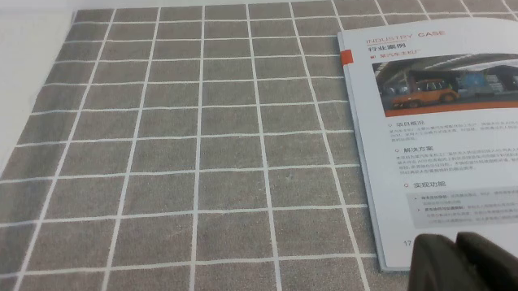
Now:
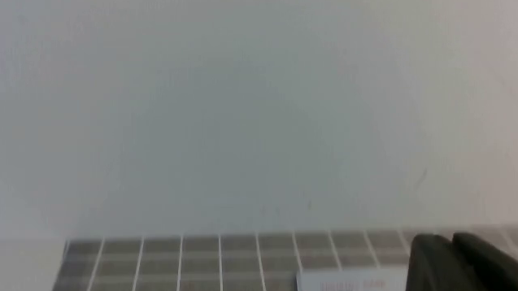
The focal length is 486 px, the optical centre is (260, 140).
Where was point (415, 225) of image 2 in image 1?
out of view
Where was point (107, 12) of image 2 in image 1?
out of view
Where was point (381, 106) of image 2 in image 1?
out of view
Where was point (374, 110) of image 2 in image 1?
out of view
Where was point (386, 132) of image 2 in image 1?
out of view
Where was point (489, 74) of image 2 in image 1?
out of view
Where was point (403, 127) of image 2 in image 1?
out of view
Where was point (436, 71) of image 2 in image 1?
out of view
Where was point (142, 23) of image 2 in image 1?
out of view
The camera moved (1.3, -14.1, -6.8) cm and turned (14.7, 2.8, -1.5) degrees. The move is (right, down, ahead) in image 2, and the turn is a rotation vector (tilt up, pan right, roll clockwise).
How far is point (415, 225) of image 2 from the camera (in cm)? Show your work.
Match in image 1: out of view, so can't triangulate
Depth by eye ≈ 68.3 cm
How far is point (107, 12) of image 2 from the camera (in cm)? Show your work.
Match in image 1: out of view, so can't triangulate
Depth by eye ≈ 49.9 cm
